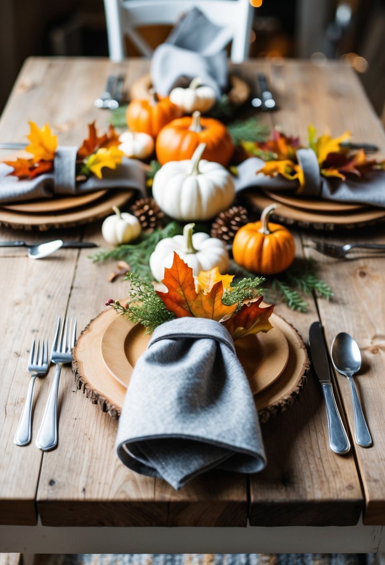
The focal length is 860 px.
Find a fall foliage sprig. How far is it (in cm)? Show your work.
Position in the image: (197, 300)
Opposite edges: (110, 298), (272, 306)
Span in pixels = √((272 − 110)² + (306 − 298)²) = 162 px
True span ≈ 22.0 cm
Distance from the camera = focal length × true span / span in pixels = 860 × 22.0 / 162 = 116.8 cm
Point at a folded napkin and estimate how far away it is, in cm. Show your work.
Position in the image: (188, 405)
Opposite edges: (188, 480), (190, 318)
Span in pixels = √((190 − 188)² + (480 − 318)²) = 162 px
True span ≈ 19.6 cm
Distance from the camera = focal length × true span / span in pixels = 860 × 19.6 / 162 = 104.0 cm
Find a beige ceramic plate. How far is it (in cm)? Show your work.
Position in the image: (248, 348)
Opposite edges: (100, 346), (287, 358)
Span in pixels = √((287 − 100)² + (358 − 346)²) = 187 px
True span ≈ 25.6 cm
Distance from the camera = focal length × true span / span in pixels = 860 × 25.6 / 187 = 117.7 cm
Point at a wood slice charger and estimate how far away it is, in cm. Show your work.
Position in the image: (135, 345)
Opposite edges: (74, 358), (308, 369)
Span in pixels = √((308 − 74)² + (369 − 358)²) = 234 px
True span ≈ 31.5 cm
Distance from the camera = focal length × true span / span in pixels = 860 × 31.5 / 234 = 115.8 cm
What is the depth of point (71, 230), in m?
1.502
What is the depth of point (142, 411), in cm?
101.8
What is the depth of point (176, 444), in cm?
103.5
